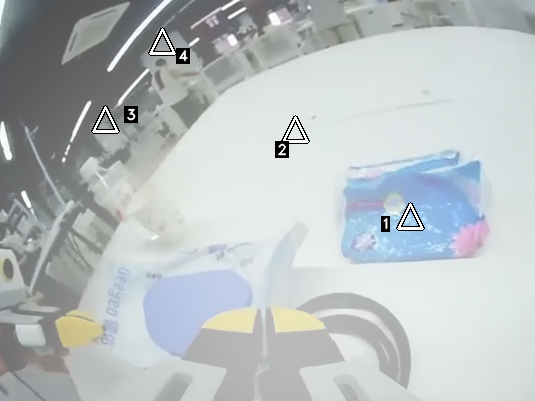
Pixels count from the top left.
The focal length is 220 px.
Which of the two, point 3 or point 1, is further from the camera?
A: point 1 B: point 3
B: point 3

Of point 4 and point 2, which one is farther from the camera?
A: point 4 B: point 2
A: point 4

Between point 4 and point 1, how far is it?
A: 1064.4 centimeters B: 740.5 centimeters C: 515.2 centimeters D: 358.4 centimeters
C: 515.2 centimeters

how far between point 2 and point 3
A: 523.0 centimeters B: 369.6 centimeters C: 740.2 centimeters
A: 523.0 centimeters

